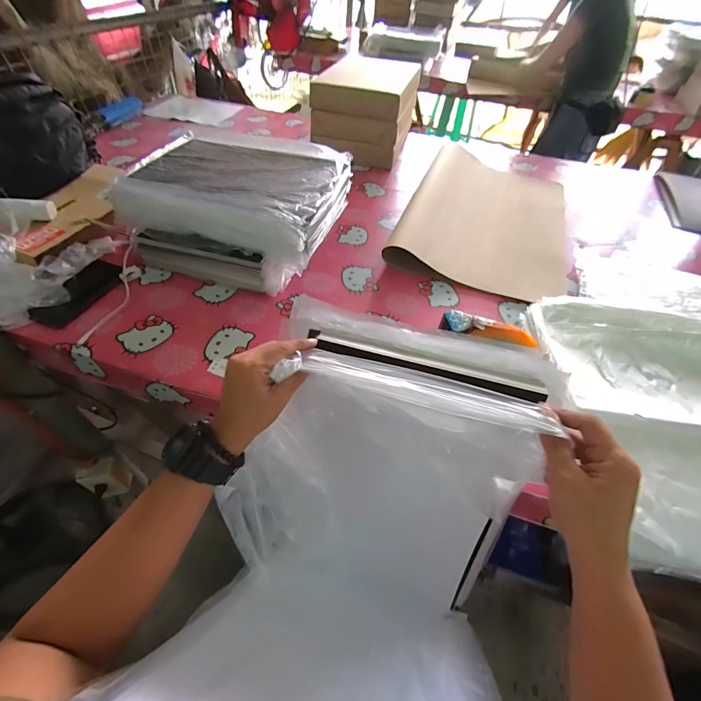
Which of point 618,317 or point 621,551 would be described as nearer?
point 621,551

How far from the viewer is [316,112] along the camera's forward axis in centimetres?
96.9

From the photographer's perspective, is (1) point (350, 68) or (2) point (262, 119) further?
(2) point (262, 119)

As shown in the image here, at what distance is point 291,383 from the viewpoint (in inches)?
13.57

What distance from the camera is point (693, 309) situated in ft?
2.18

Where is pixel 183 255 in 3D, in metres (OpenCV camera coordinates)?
(-0.338, -0.193, 0.692)

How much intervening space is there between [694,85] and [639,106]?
23.2 centimetres

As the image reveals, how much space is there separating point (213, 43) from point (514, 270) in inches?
66.66

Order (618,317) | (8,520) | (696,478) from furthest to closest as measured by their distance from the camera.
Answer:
(8,520) → (618,317) → (696,478)

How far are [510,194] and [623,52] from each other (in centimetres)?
109.1

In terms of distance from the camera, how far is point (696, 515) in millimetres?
442

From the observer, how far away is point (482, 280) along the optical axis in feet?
2.33

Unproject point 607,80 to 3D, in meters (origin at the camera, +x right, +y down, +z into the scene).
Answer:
(1.069, -1.124, 1.430)

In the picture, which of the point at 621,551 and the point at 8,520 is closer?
the point at 621,551

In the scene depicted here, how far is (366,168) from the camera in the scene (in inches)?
40.19

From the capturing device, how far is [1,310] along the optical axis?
563mm

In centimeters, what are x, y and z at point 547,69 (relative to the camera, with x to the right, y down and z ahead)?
(88.5, -126.5, 154.4)

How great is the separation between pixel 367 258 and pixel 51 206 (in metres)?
0.61

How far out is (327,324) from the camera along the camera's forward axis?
1.335 feet

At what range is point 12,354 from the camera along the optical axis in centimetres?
60.4

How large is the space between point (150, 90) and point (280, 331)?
1.55 meters

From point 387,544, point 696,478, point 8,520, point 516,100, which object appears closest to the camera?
point 387,544

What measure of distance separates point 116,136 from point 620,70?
1950 mm
